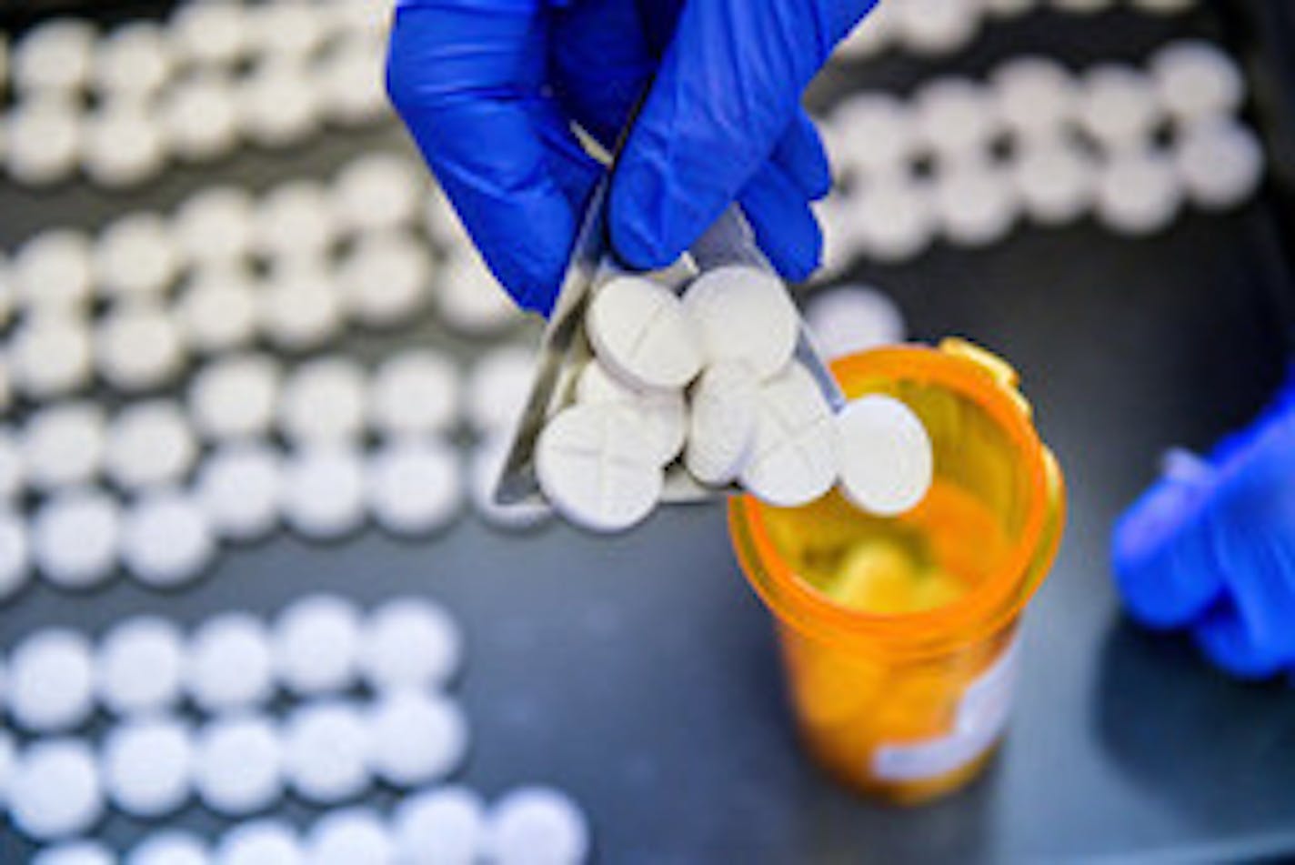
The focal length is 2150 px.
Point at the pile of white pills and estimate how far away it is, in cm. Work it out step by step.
Position in the image: (714, 406)
Edges: (574, 386), (928, 440)
Size in the image = √((928 - 574)² + (440 - 386)²) = 358 px
Real size ≈ 4.1 cm
Depth = focal length · real size / size in the image = 2150 · 4.1 / 358 = 24.6 cm
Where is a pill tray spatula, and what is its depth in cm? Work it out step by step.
Position in the image: (577, 350)
Edges: (495, 500), (744, 217)
Size in the image = √((744 - 495)² + (500 - 217)²) = 377 px
Real size ≈ 4.4 cm
Depth = focal length · real size / size in the image = 2150 · 4.4 / 377 = 25.1 cm
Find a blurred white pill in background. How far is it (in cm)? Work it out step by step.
Position in the image: (51, 680)
Edges: (42, 732), (60, 628)
Size in the image = √((60 - 42)² + (732 - 628)²) = 106 px
Real size ≈ 1.5 cm
Depth = focal length · real size / size in the image = 2150 · 1.5 / 106 = 30.4 cm
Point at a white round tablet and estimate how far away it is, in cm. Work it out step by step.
Position in the image: (793, 442)
Edges: (787, 507), (798, 364)
Size in the image = √((798 - 787)² + (507 - 364)²) = 143 px
Real size ≈ 1.6 cm
Depth = focal length · real size / size in the image = 2150 · 1.6 / 143 = 24.1 cm
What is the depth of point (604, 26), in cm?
26.9
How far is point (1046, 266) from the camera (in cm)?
33.1
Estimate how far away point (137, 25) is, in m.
0.359
